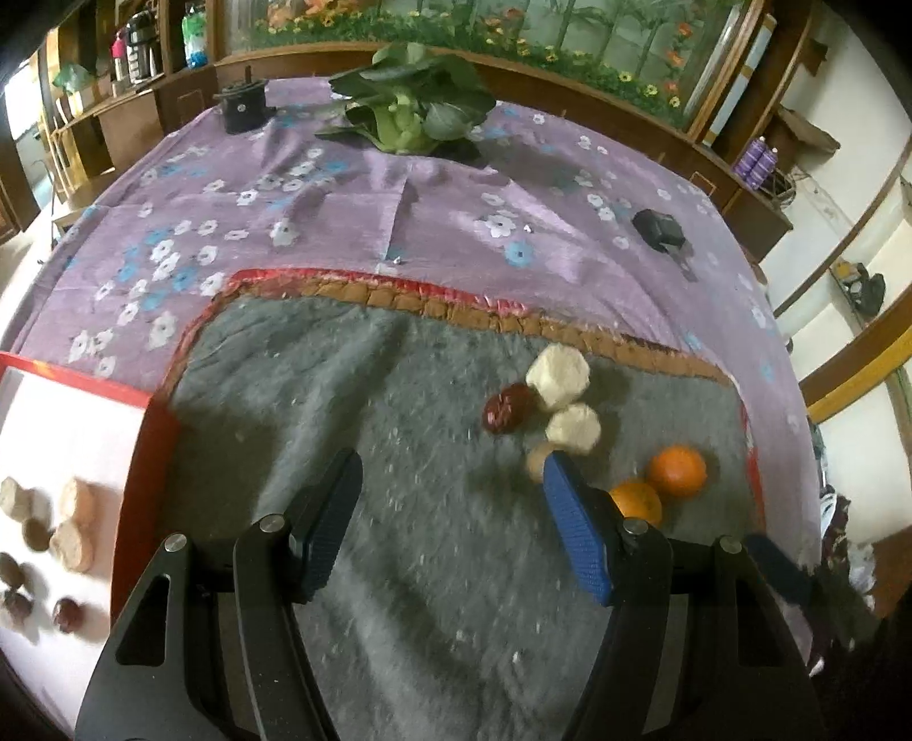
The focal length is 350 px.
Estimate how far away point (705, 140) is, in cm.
94.6
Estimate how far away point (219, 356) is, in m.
0.161
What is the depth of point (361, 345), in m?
0.178
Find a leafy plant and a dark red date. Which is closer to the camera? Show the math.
Leafy plant: pixel (413, 101), depth: about 24.5 cm
Dark red date: pixel (508, 407), depth: about 16.3 cm
Depths: 16.3 < 24.5
Closer: dark red date
